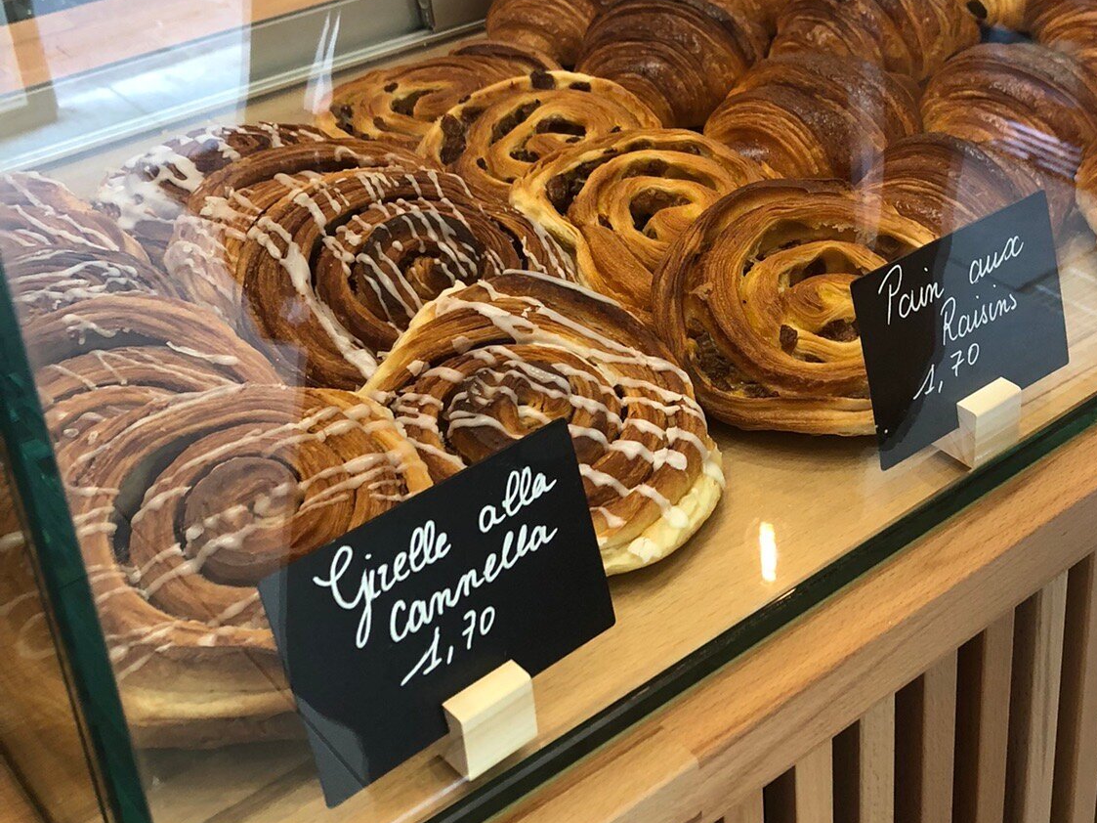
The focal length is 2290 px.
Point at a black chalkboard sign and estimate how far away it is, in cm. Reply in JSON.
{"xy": [437, 604], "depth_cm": 59.8}
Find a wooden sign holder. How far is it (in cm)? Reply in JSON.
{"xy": [490, 720], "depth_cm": 60.9}
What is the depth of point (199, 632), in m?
0.578
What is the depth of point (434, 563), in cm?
59.5
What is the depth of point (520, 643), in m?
0.623
